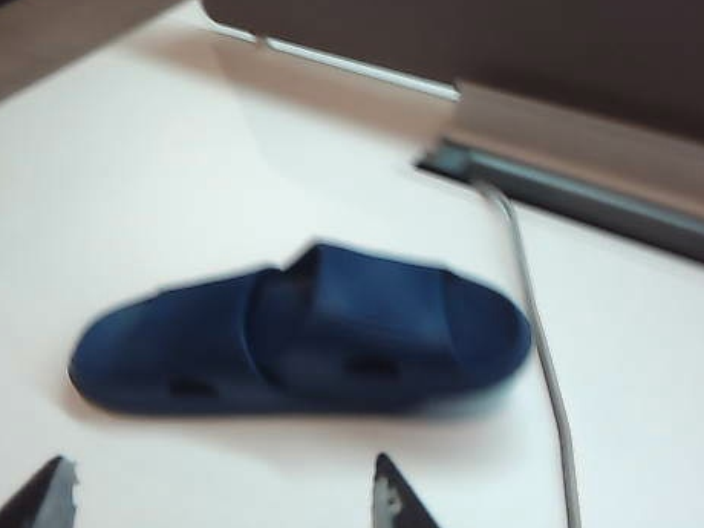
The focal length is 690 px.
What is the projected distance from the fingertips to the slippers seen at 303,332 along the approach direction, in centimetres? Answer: 27.3
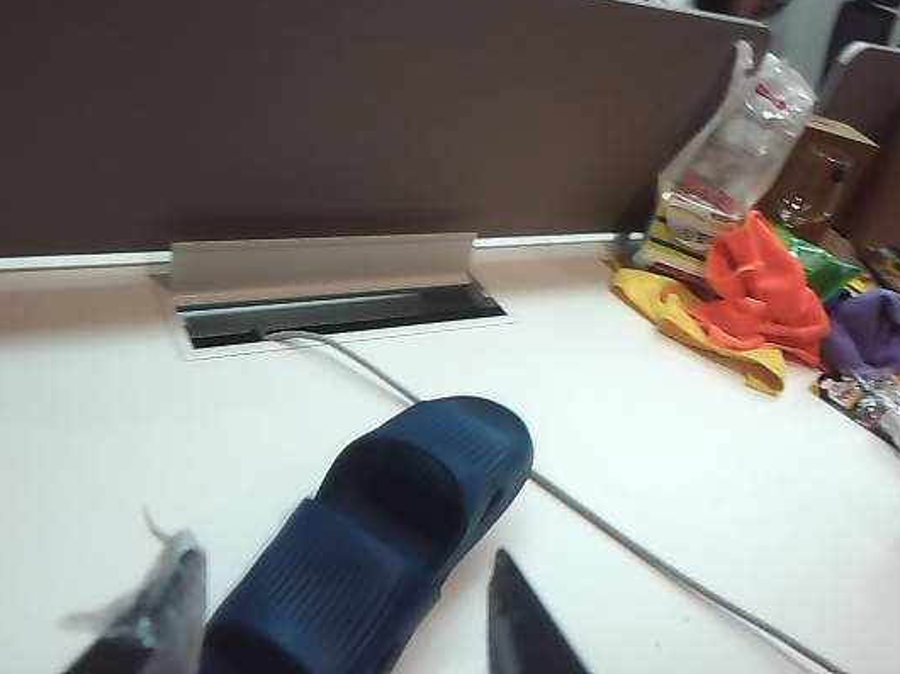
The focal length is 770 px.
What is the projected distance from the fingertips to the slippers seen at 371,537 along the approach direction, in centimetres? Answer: 28.4
